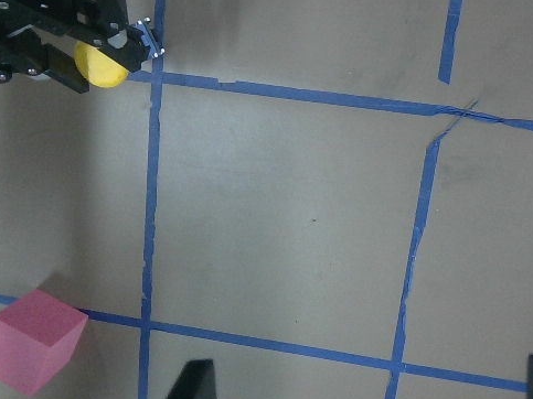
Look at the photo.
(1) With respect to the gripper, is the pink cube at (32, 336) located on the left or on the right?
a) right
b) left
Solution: b
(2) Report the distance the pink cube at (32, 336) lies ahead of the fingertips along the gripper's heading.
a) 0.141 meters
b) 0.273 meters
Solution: b
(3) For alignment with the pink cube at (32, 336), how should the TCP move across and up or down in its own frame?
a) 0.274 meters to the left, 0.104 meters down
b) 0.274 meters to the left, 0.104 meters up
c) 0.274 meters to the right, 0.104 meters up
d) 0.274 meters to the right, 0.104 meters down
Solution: a
